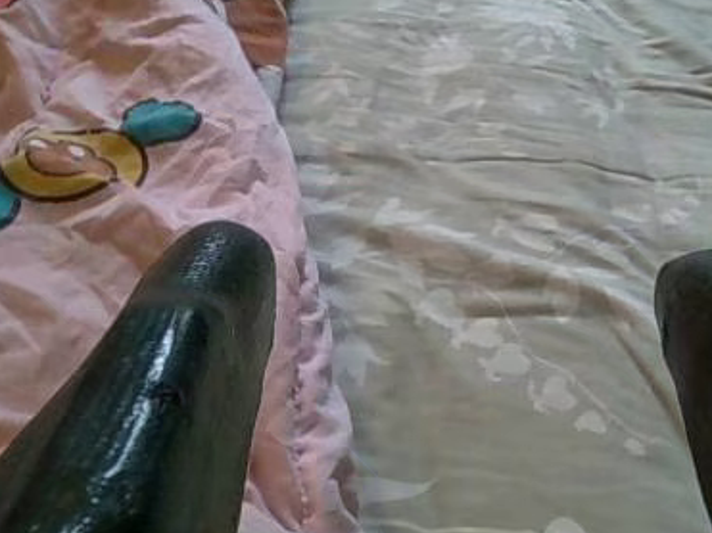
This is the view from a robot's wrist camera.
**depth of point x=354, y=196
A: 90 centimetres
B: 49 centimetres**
B

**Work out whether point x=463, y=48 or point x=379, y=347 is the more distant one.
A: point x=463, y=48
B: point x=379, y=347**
A

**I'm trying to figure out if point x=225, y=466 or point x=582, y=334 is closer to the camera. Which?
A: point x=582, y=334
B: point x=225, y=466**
B

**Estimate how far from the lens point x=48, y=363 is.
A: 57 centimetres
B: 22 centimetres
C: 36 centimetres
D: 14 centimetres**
C

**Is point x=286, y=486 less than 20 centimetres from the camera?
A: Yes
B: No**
B

